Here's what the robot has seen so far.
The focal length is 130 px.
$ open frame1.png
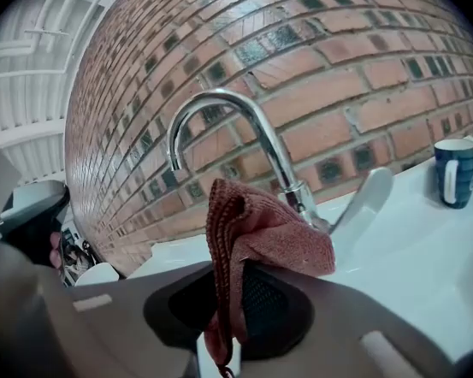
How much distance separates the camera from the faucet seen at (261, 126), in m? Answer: 0.134 metres
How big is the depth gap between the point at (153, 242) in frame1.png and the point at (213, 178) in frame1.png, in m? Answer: 0.175 metres
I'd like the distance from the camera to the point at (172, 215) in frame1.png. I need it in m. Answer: 0.341 metres
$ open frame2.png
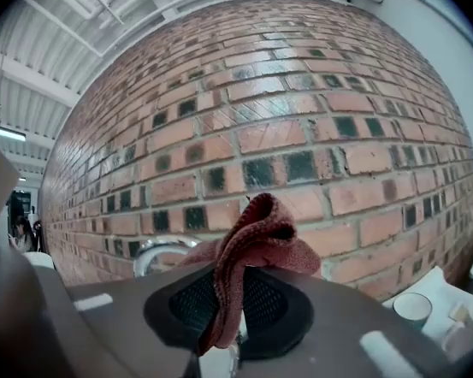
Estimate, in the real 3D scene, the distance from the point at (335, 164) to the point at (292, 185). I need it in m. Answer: 0.083 metres
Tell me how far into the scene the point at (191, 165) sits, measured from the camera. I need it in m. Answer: 0.231 metres
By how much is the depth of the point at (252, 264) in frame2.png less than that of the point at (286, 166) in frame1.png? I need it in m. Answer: 0.053 metres
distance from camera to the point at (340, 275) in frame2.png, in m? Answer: 0.154 metres
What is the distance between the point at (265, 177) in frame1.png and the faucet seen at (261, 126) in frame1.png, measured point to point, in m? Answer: 0.108 metres
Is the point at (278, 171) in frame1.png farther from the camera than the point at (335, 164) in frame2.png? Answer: nope
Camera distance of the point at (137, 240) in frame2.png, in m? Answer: 0.238 metres
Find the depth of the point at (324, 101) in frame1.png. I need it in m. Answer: 0.159 metres
